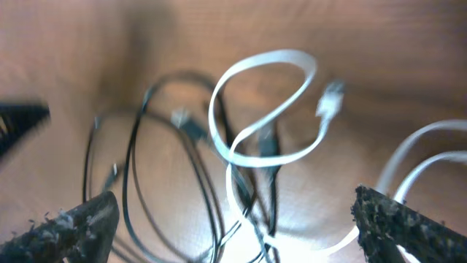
Q: Please tell me how long the small white connector at 330,103 is. (Unit: centimetres) Just the number.
A: 3
Q: From where this photo was taken, how far away is the small white connector at 330,103 (centimetres)? Just the number.
A: 18
